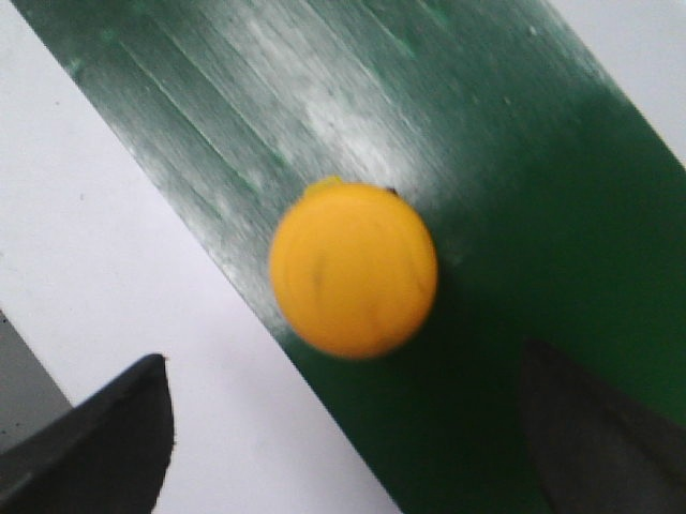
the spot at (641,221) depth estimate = 7.1 inches
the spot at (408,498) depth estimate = 7.6 inches
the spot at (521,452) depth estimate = 7.4 inches
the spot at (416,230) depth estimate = 4.1 inches
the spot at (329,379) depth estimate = 7.7 inches
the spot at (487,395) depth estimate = 7.4 inches
